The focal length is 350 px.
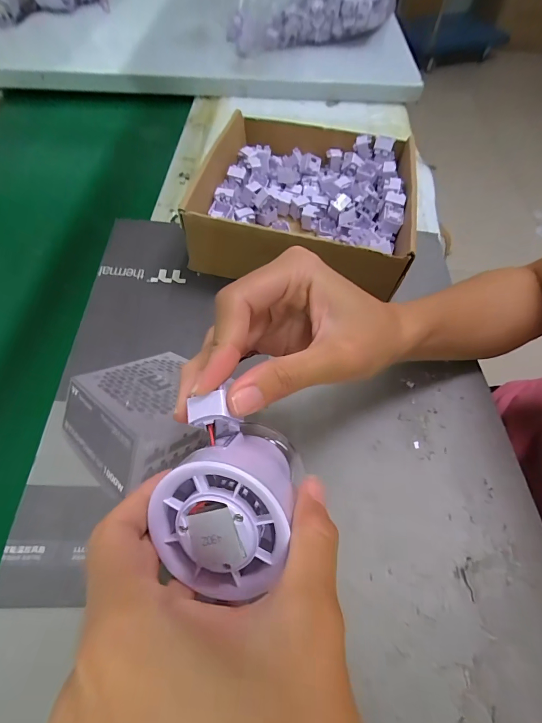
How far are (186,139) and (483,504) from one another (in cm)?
55.0

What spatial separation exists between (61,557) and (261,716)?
0.664ft

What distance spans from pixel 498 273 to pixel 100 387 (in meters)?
0.370

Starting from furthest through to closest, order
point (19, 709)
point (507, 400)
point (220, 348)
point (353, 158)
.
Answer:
point (507, 400), point (353, 158), point (19, 709), point (220, 348)

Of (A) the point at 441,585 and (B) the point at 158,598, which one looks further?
(A) the point at 441,585

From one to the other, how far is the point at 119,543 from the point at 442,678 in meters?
0.211

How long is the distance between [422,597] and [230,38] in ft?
2.699

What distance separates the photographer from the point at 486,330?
0.920 ft

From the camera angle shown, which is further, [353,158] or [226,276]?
[353,158]

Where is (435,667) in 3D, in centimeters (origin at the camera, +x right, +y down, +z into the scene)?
(9.6, 17.9, 20.7)

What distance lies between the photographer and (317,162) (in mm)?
419

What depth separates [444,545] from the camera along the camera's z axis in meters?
0.239

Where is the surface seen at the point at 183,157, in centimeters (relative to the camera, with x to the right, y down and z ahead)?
(-11.8, -27.4, 47.6)

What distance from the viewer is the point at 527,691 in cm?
20.4

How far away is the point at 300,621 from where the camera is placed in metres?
0.101

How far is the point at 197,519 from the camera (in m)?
0.138

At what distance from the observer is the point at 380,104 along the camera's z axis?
0.564 meters

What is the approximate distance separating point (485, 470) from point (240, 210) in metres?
0.336

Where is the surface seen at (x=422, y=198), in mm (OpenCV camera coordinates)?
(191, -206, 448)

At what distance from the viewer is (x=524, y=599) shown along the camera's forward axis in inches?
8.93

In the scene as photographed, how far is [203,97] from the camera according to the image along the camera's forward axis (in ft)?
1.853

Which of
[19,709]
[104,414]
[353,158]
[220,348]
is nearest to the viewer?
[220,348]

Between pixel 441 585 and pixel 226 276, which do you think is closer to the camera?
pixel 441 585
